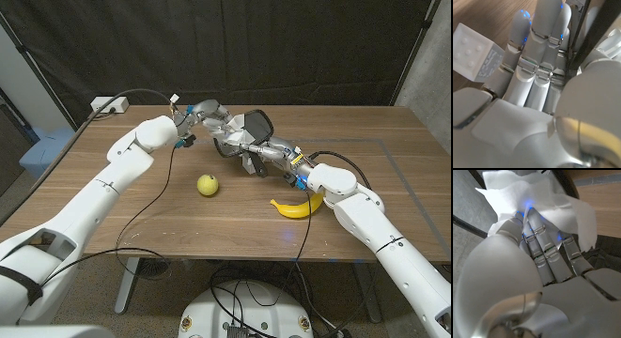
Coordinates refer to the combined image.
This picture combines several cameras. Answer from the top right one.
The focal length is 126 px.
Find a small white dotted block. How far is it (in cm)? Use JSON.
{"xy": [469, 58], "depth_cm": 16.1}
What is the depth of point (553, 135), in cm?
6.3
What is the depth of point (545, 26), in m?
0.082
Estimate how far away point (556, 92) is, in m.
0.107
